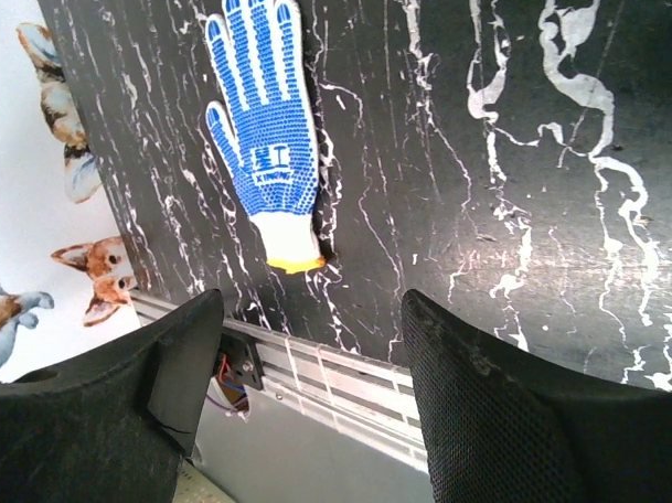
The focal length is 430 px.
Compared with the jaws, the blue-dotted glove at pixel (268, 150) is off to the left.
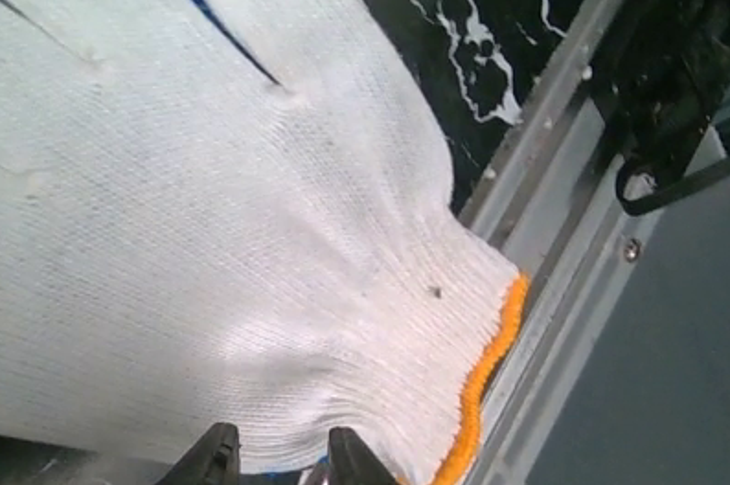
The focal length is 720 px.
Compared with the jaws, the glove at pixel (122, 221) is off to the left.
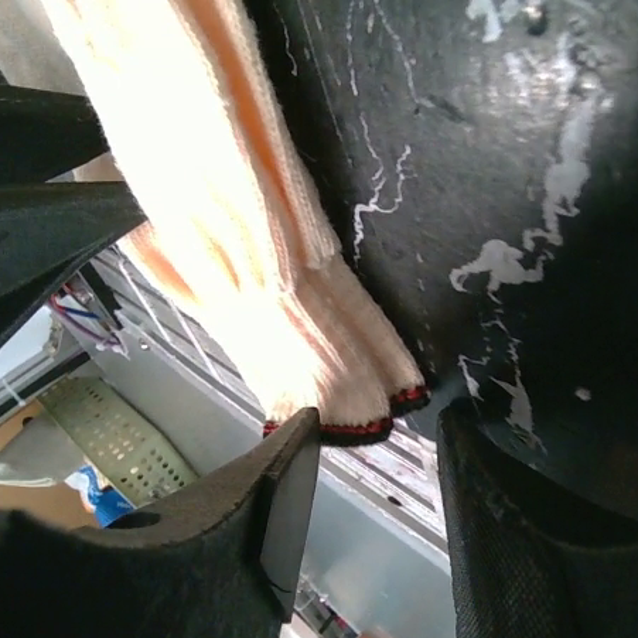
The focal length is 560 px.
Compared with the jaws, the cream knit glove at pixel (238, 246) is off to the left.
